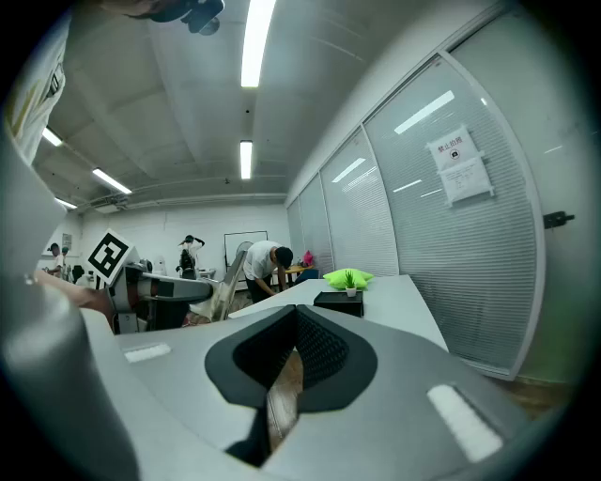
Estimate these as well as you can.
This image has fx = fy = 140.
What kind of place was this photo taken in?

It is an indoor workspace with white walls, ceiling lights and glass partitions.

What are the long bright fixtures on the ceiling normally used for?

Lighting the room

Is the camera more than 20 feet away from the point at (x=286, y=207)? Return a boolean.

False

I need the actual distance from the point at (x=228, y=202) to the container at (x=337, y=301), not the on-screen one. Round it. Write numbers in words.

Fourteen feet.

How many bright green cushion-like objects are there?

Just one

Camera-to-container at (x=337, y=301) range? Round it. Write numbers in words.

Two feet.

